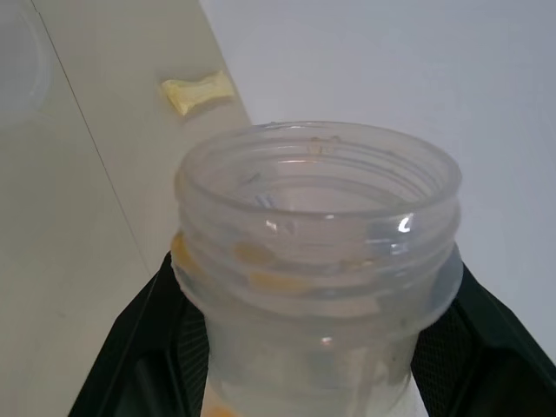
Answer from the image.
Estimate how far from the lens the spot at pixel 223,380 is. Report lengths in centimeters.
7.5 centimeters from the camera.
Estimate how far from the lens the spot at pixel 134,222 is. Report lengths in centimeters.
29.9 centimeters from the camera.
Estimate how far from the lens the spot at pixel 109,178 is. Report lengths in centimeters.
29.3 centimeters from the camera.
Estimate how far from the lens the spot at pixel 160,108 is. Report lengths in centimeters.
39.5 centimeters from the camera.
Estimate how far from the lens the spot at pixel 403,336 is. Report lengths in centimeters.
6.6 centimeters from the camera.
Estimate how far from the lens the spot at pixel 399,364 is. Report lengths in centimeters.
7.1 centimeters from the camera.
